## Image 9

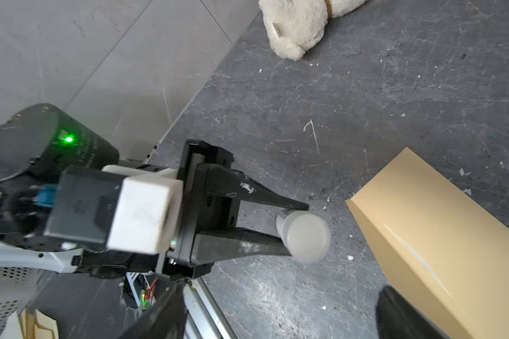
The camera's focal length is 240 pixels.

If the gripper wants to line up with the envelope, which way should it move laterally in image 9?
right

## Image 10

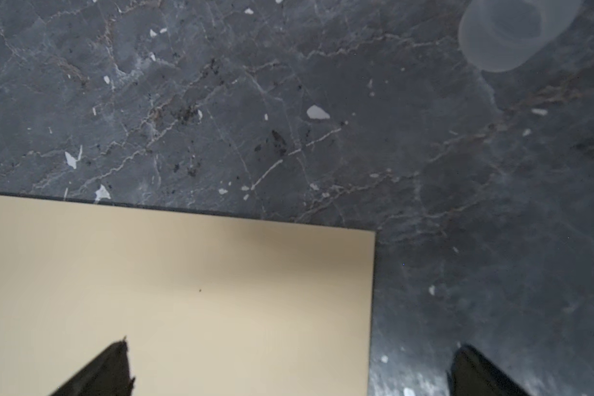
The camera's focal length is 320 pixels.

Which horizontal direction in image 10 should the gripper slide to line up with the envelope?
left

